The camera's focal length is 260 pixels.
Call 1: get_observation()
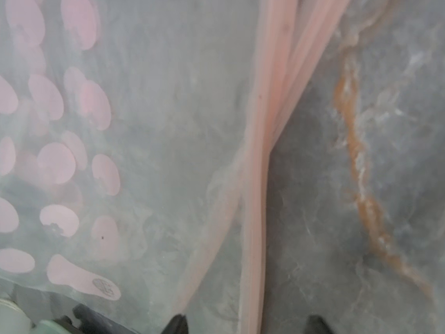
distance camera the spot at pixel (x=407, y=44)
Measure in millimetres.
69 mm

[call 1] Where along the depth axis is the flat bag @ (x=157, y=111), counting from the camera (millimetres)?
127 mm

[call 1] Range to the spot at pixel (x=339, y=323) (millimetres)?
106 mm

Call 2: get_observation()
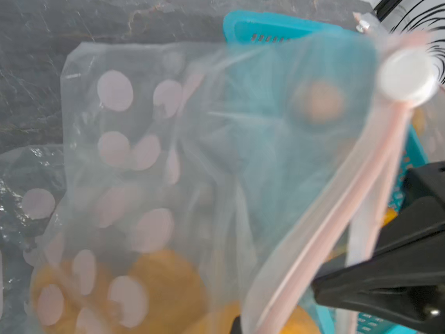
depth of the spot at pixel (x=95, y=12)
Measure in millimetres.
362 mm

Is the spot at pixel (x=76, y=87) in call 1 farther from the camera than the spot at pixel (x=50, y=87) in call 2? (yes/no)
No

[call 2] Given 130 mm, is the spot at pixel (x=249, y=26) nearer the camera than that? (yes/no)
No

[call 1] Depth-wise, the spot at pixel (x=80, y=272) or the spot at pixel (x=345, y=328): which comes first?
The spot at pixel (x=345, y=328)

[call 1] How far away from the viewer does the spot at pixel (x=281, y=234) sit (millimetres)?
109 mm

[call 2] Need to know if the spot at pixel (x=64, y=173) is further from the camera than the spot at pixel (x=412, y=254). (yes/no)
Yes

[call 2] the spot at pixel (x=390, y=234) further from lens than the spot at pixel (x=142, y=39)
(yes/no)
No

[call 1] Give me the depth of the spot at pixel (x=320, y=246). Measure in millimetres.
101 mm

